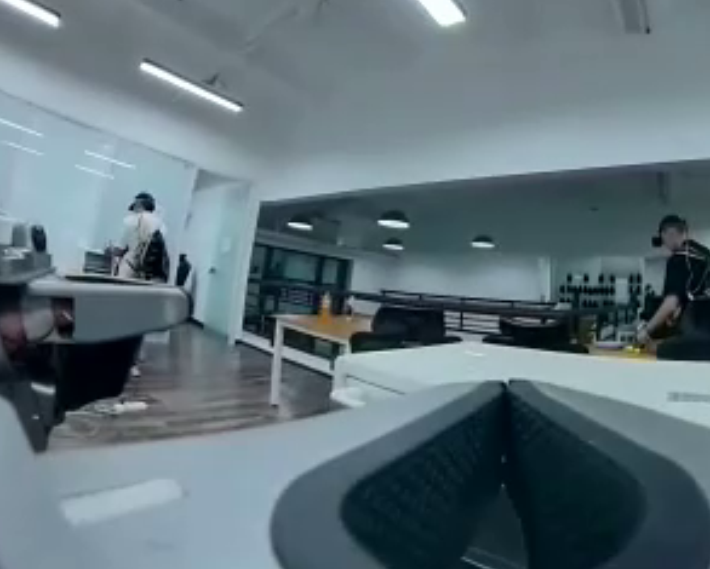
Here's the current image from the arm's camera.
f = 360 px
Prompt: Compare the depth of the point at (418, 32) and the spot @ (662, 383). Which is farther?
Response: point at (418, 32)

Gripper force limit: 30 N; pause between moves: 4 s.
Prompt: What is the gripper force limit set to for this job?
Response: 30 N

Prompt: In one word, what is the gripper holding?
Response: Nothing

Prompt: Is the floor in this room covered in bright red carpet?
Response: No, it's dark wood-look flooring.

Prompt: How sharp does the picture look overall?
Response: It looks rather soft and blurry, with little fine detail.

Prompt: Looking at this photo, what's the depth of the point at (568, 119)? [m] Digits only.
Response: 2.35

